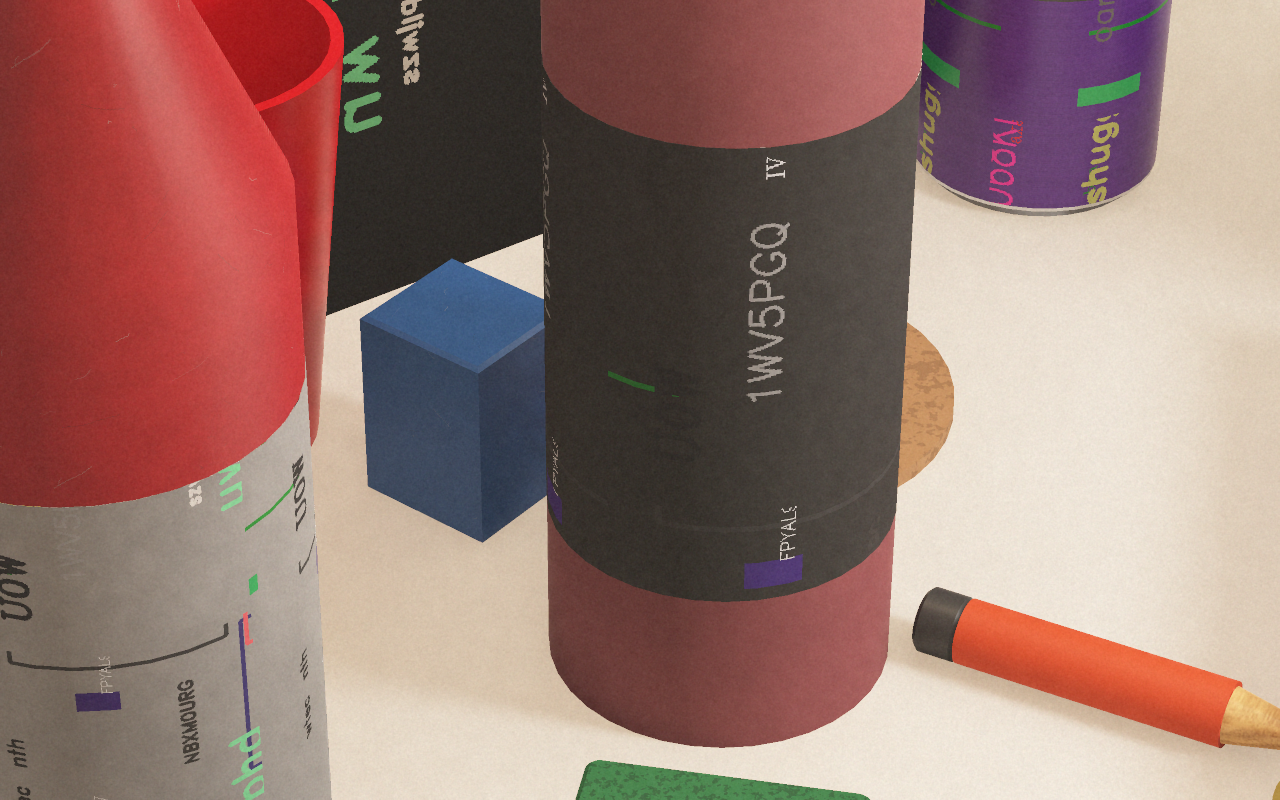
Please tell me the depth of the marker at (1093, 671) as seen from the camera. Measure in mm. ~770mm.
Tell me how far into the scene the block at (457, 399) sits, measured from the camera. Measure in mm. ~807mm.
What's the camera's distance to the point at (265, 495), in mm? ~608mm.
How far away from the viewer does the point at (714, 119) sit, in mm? ~678mm.
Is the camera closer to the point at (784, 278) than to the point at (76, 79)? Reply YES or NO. NO.
